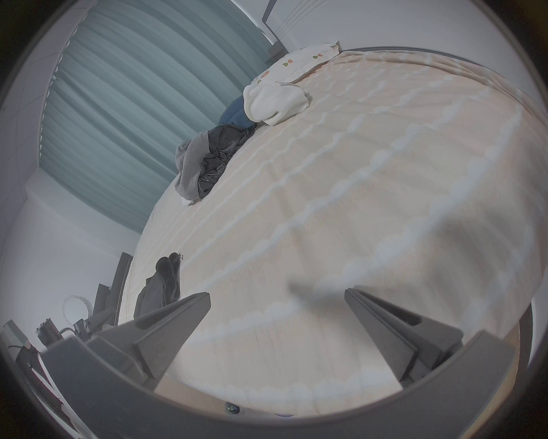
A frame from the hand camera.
As far as I can tell, the point at (295, 139) is 9.7 in from the camera.
The depth of the point at (260, 132) is 14.8 in.
Looking at the point at (237, 285) and the point at (262, 298), the camera sits closer to the point at (262, 298).
